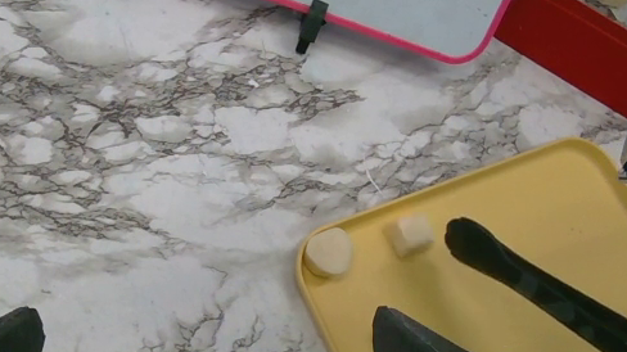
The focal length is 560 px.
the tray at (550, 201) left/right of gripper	right
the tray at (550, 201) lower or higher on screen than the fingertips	higher
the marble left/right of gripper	left
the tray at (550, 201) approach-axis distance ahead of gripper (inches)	9
